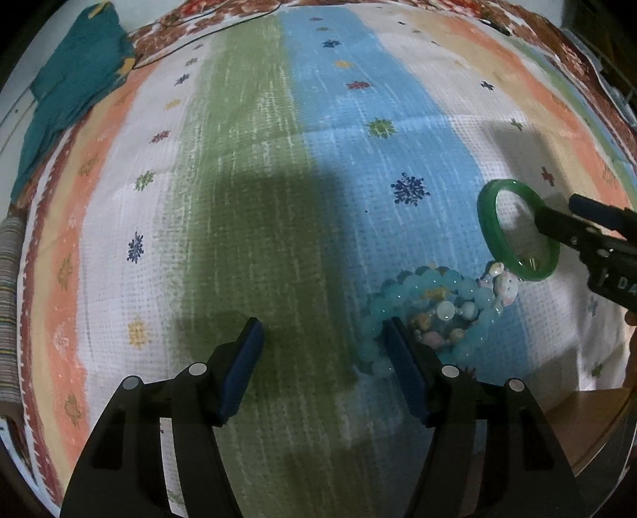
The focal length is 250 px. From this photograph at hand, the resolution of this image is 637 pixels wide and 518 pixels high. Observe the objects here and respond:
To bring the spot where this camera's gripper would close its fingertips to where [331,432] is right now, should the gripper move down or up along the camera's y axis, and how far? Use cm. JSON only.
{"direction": "down", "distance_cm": 4.8}

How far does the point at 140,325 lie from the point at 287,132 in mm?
166

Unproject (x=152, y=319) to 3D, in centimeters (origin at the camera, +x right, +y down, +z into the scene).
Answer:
(-10.4, 3.4, 12.0)

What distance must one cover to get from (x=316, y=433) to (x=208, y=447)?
2.86 inches

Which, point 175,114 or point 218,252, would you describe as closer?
point 218,252

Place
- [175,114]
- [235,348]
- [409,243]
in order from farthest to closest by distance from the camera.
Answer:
[175,114]
[409,243]
[235,348]

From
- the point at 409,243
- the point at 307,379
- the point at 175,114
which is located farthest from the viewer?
the point at 175,114

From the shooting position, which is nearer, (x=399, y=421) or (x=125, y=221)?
(x=399, y=421)

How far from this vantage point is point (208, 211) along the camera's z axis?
14.1 centimetres

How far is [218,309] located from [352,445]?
3.91 inches

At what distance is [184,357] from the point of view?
11.3 centimetres

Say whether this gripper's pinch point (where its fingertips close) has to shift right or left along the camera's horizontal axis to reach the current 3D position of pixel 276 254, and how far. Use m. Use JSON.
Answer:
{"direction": "left", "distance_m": 0.025}

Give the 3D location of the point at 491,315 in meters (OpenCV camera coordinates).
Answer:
(0.096, 0.030, 0.113)

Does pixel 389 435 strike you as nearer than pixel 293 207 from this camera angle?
Yes

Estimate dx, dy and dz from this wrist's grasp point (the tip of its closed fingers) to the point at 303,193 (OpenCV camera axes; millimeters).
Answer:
(-12, -77, 12)

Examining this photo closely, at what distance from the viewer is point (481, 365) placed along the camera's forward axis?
107 mm

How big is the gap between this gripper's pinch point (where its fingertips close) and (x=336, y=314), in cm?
1.6

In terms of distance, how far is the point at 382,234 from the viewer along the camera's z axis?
0.430 feet

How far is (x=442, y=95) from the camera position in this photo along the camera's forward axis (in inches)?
6.39

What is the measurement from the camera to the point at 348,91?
0.17 m

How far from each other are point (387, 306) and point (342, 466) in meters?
0.09

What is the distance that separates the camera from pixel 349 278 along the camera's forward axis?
0.12 metres

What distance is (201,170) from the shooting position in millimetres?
153

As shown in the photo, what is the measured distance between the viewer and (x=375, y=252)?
0.13m

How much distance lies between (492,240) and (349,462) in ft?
0.48

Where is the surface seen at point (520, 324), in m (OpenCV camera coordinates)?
(0.121, 0.037, 0.109)

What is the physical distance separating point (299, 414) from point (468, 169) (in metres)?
0.18
